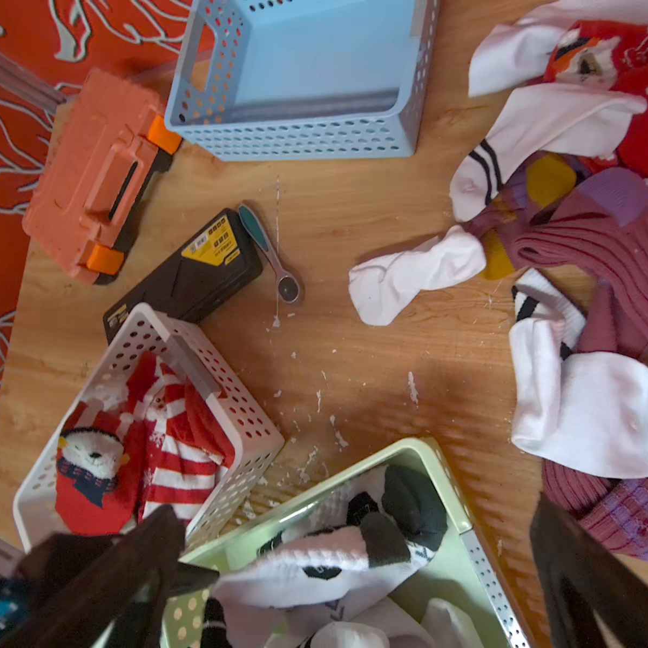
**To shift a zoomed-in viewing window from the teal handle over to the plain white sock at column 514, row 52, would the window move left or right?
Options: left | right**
right

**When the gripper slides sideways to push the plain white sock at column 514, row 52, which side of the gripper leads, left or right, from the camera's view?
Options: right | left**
right

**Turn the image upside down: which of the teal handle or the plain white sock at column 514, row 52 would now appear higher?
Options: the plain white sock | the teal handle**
the teal handle

